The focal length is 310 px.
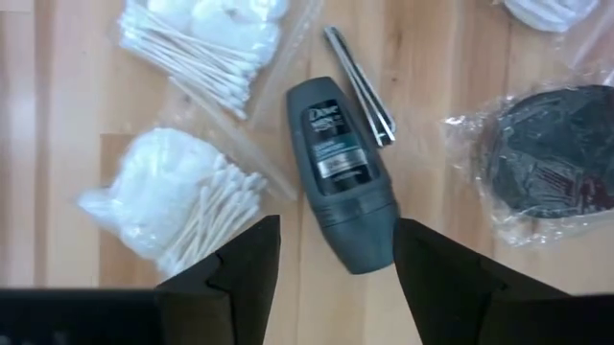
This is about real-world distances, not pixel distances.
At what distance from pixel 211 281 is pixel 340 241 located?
103mm

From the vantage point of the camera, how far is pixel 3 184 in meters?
0.202

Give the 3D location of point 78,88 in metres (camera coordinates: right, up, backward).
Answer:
(-0.148, 0.055, -0.198)

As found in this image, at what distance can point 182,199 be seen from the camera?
0.557 ft

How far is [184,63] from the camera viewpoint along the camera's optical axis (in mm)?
177

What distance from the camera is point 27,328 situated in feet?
0.118

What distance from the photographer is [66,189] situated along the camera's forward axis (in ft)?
0.661

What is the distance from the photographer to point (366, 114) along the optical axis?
0.613 ft

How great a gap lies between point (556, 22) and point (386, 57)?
0.323ft

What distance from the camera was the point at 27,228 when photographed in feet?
0.668

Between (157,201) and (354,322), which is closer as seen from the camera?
(157,201)

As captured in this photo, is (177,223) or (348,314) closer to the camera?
(177,223)

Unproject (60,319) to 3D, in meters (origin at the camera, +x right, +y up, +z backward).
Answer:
(-0.029, -0.017, -0.036)

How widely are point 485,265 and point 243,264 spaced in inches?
2.13

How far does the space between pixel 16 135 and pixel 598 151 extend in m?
0.361

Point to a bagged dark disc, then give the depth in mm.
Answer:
(549, 154), 181 mm

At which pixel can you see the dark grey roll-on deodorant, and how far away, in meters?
(341,167), 0.157 meters

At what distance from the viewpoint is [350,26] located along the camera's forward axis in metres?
0.191
